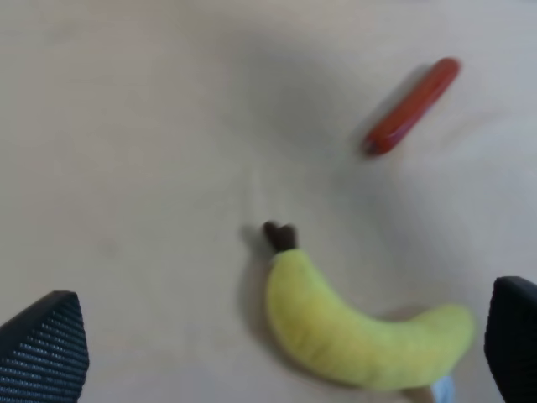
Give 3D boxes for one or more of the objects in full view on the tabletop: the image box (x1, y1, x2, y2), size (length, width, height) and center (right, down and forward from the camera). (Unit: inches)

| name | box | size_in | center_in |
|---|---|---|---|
| yellow plush banana | [265, 249, 475, 390] | [6.4, 3.1, 1.9] | [2.9, 3.8, 14.7] |

